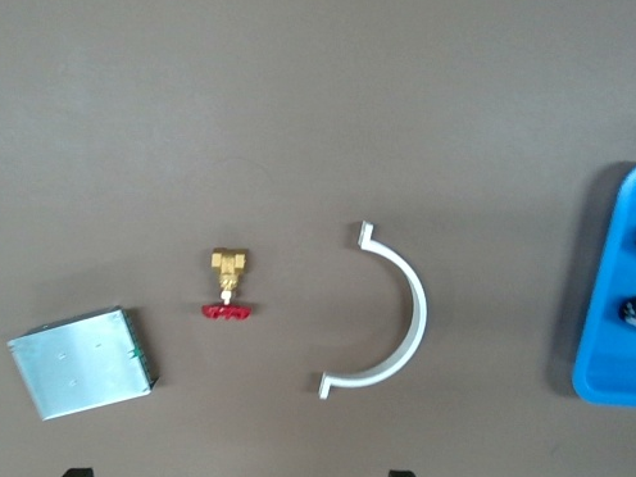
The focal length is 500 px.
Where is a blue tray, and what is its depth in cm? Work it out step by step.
Position in the image: (625, 364)
Endpoints: (625, 180), (625, 404)
Size in the image = 404 - 180 = 224 px
Real size ~ 24.4 cm
Distance = focal length * real size / size in the image = 500 * 24.4 / 224 = 54.5 cm
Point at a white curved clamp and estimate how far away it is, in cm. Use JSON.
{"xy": [386, 368], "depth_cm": 55.0}
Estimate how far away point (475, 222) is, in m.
0.526
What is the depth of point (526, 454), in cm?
60.0
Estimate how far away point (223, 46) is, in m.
0.484
